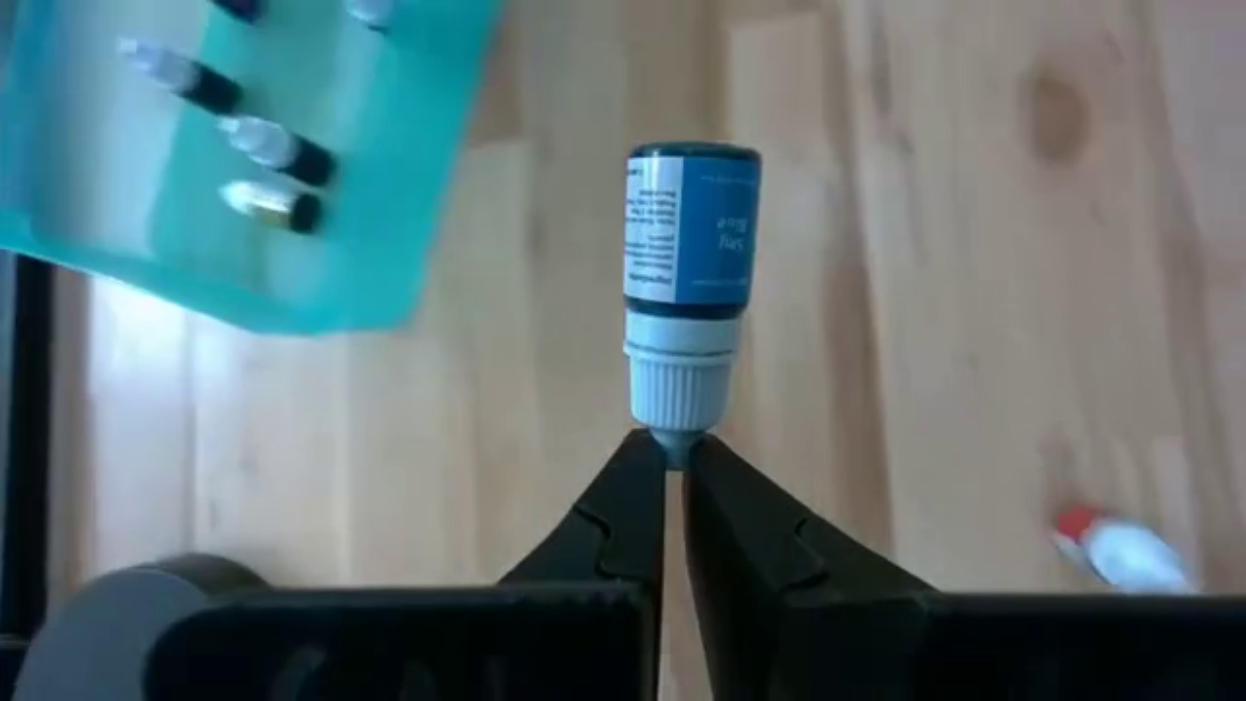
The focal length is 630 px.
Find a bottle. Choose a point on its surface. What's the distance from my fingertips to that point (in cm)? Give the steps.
Where the fingertips would meet: at (685, 466), depth ≈ 11.0 cm
Bottle: at (694, 182), depth ≈ 8.5 cm
Forward = object depth - fingertip depth = 8.5 - 11.0 = -2.5 cm
Right of the fingertips ≈ -0.1 cm
Down from the fingertips ≈ -4.3 cm
Total distance = √(forward² + right² + down²) = √((-2.5)² + (-0.1)² + (-4.3)²) = 5.0 cm
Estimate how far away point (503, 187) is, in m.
0.268
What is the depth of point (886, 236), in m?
0.225
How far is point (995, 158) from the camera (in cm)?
21.7
